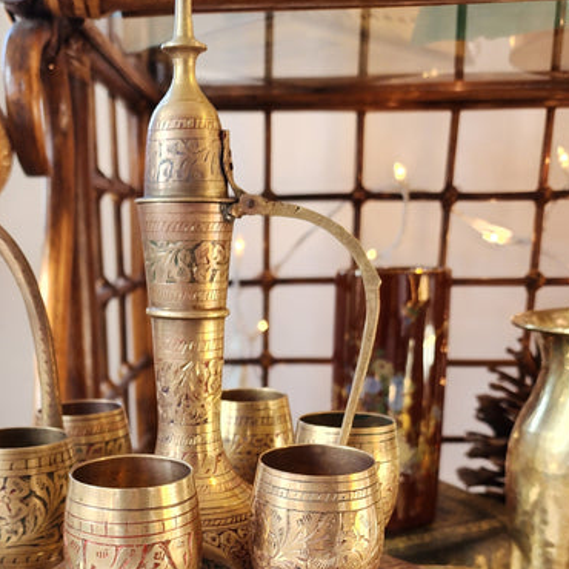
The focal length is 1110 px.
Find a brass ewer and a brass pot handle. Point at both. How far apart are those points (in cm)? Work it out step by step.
Brass ewer: pixel (194, 369), depth ~ 43.2 cm
Brass pot handle: pixel (363, 271), depth ~ 41.1 cm
Difference across the image ~ 7.2 cm
Depth difference = 43.2 - 41.1 = 2.1 cm
Total distance = sqrt(difference across the image**2 + depth difference**2) = sqrt(7.2**2 + 2.1**2) = 7.5 cm
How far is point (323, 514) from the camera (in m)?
0.377
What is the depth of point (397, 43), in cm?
68.2
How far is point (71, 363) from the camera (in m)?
0.575
